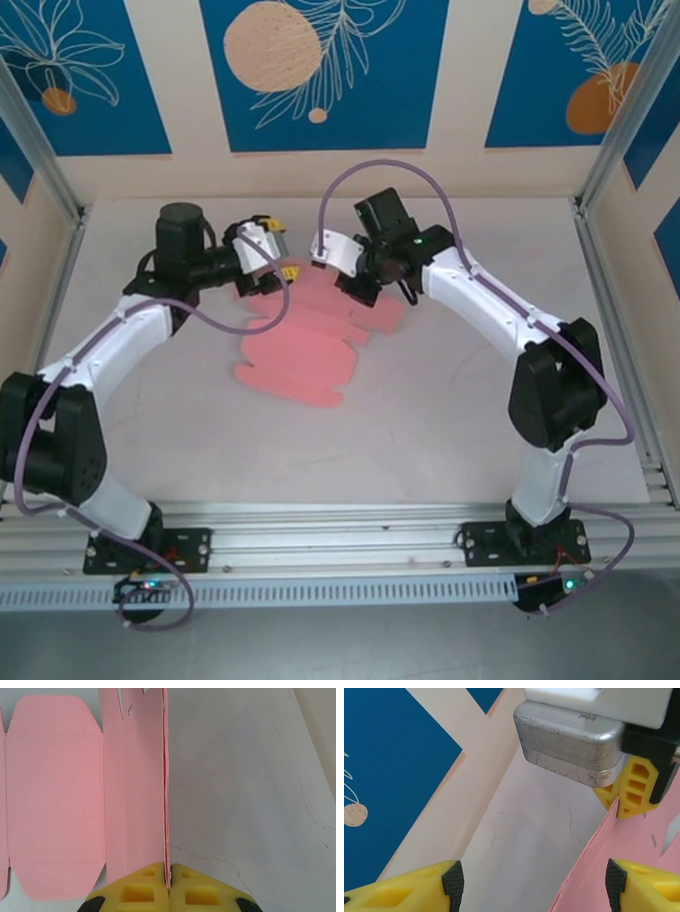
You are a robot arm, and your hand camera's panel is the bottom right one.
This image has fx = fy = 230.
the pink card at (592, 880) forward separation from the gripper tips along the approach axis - 2 in
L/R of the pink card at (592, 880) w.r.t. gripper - right
